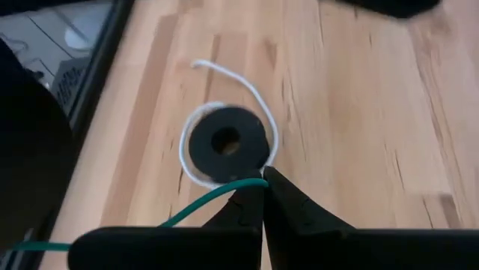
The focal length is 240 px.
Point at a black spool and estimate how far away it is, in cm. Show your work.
Location: (228, 147)
Edge pixels: (192, 161), (263, 126)
Apparent size = sqrt((263 - 192)**2 + (161 - 126)**2) = 79 px
True size ~ 6.7 cm
Distance from the camera = focal length * true size / apparent size = 240 * 6.7 / 79 = 20.4 cm
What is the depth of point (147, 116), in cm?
27.5
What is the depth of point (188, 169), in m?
0.23
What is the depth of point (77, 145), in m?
0.27
